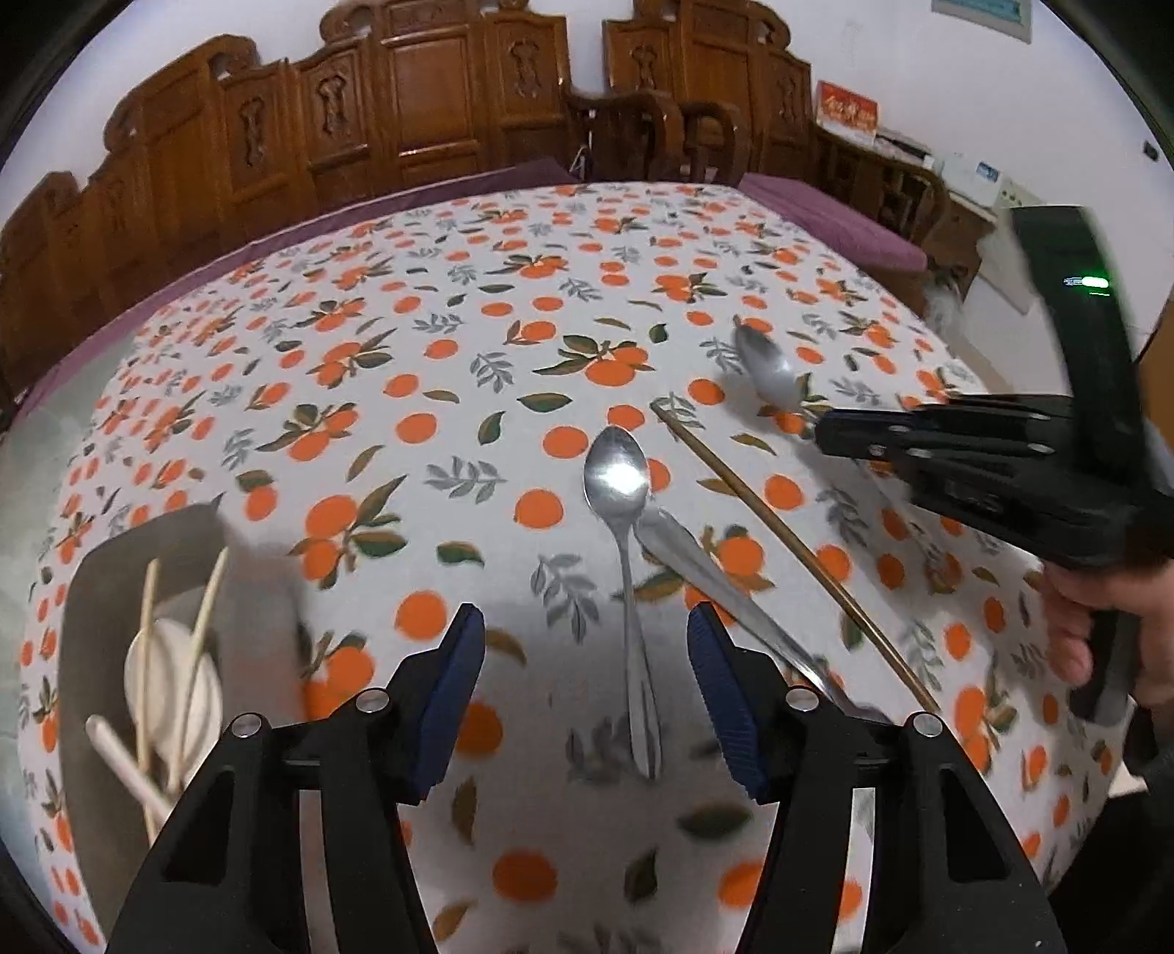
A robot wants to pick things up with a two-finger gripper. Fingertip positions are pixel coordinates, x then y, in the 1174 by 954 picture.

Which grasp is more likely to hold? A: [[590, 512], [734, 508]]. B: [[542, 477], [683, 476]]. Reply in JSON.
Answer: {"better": "B", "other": "slips"}

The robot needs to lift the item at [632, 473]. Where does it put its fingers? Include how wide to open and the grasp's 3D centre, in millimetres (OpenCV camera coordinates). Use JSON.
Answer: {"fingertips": [[560, 476], [666, 476]], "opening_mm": 48, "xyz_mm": [12, -10, 199]}

